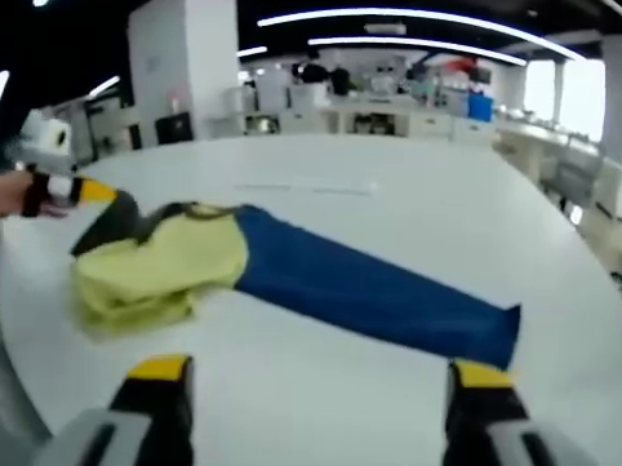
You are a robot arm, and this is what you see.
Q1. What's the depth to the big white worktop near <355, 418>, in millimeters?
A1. 163 mm.

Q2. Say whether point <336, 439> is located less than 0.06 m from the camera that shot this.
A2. No.

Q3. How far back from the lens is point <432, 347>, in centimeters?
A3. 20.9 cm.

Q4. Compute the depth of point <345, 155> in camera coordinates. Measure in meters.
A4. 0.772 m.

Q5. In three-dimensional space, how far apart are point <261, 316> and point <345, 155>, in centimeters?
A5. 61.8 cm.

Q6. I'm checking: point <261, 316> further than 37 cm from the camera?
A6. No.

